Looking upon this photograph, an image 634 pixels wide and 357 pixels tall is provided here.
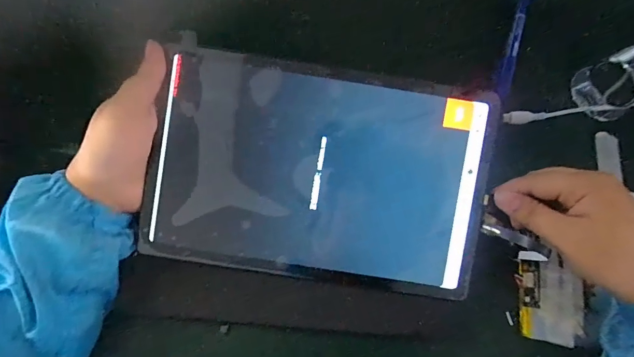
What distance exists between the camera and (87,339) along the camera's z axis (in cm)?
26.2

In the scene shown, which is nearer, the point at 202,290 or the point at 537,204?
the point at 537,204

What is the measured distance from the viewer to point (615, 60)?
32.0 cm

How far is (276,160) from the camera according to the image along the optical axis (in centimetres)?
27.0

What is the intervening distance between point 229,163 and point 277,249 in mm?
71

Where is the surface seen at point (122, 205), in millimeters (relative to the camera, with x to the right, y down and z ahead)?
(-136, 19, 267)

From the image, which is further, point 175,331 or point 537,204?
point 175,331

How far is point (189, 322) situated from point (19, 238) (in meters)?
0.125

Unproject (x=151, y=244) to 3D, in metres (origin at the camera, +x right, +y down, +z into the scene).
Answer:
(-0.120, 0.048, 0.277)

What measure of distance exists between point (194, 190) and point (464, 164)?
196mm

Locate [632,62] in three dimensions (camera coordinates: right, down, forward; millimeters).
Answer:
(267, -98, 311)

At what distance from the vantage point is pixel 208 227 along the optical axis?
275 mm

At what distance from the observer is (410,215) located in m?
0.277

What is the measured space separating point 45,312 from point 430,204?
0.854 feet

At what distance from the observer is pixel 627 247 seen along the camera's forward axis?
0.228m

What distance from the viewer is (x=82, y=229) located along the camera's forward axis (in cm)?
24.3

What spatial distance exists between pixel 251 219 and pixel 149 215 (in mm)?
74

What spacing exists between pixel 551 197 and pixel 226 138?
0.748ft

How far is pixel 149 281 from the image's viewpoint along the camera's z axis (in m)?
0.294

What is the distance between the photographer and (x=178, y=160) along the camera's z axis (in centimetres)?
27.2

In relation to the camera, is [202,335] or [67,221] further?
[202,335]
